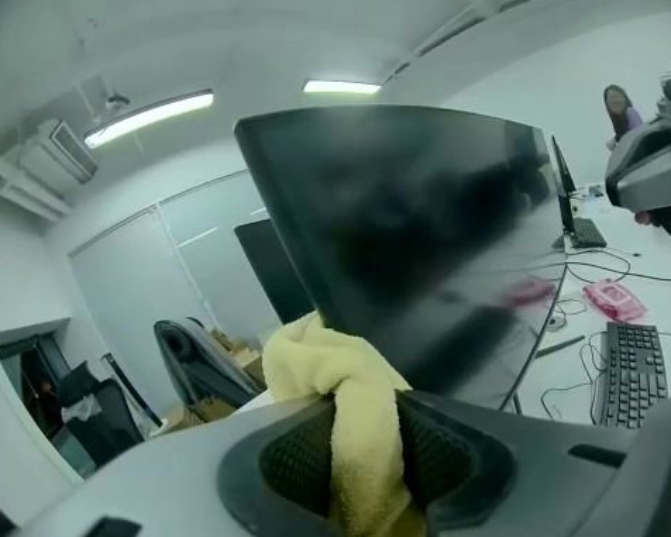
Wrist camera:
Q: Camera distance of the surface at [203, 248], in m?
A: Around 2.15 m
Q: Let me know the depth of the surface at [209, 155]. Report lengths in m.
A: Around 2.22 m
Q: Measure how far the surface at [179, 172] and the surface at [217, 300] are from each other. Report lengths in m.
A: Around 1.51 m
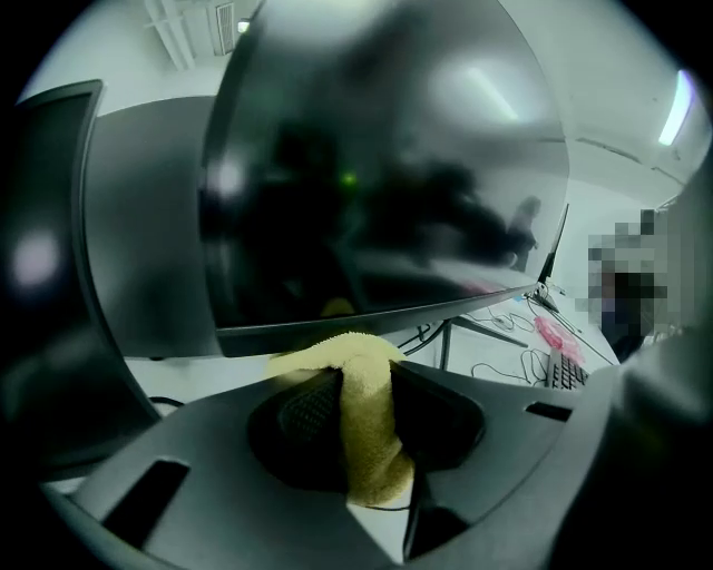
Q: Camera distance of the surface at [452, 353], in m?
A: Around 0.22 m
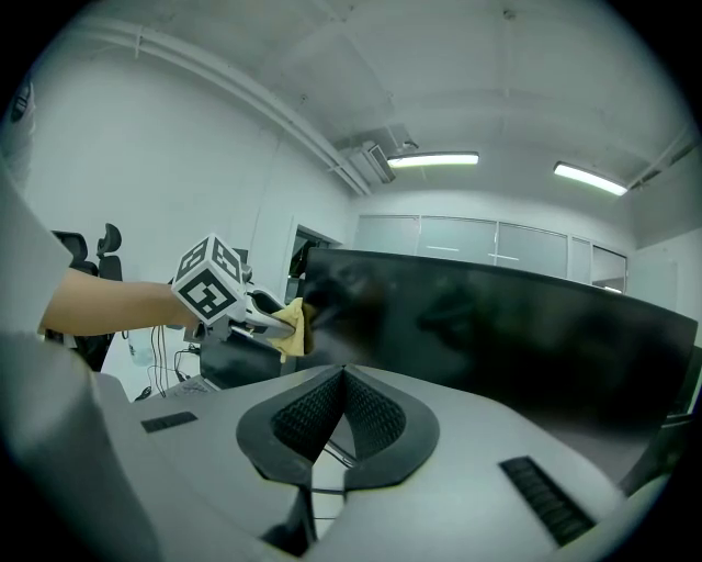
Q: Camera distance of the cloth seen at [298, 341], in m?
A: Around 0.28 m
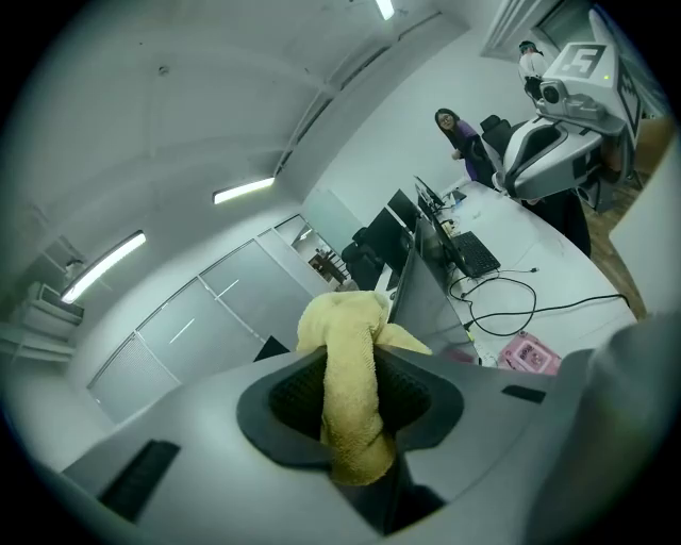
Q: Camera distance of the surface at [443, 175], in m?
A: Around 2.38 m
